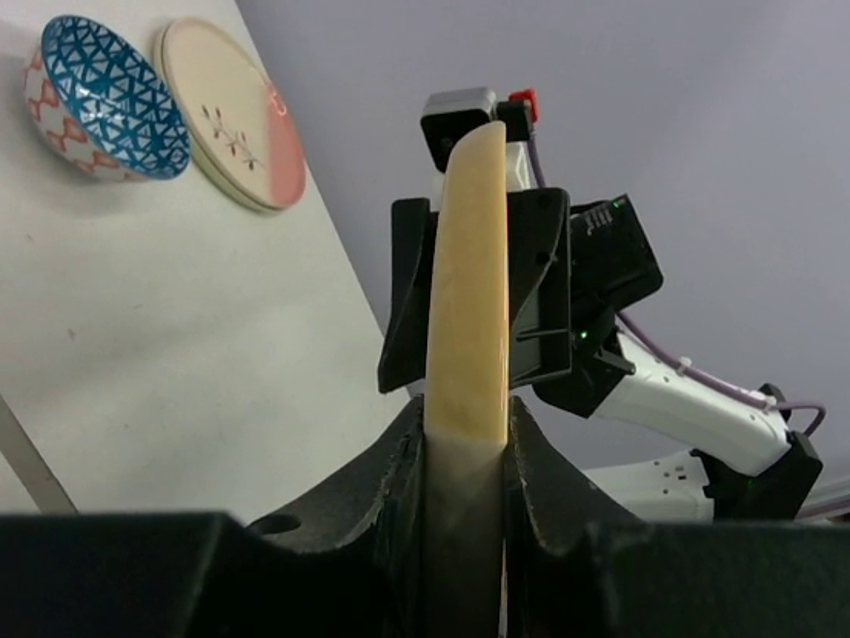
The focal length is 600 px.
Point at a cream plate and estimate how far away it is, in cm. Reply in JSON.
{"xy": [249, 149], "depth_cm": 64.1}
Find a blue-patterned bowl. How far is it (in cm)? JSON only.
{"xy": [99, 102], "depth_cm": 44.6}
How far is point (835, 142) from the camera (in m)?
0.735
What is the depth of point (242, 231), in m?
0.600
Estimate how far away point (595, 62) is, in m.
0.766
